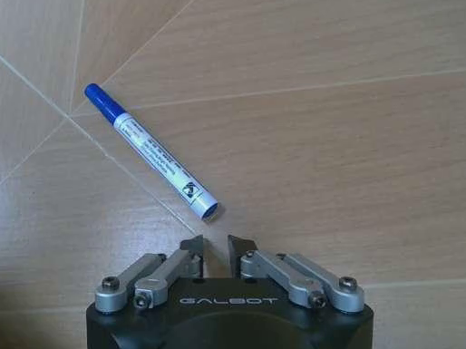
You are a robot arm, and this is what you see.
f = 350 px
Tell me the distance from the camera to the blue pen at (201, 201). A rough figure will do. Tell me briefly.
The depth of the blue pen at (201, 201) is 23 cm.
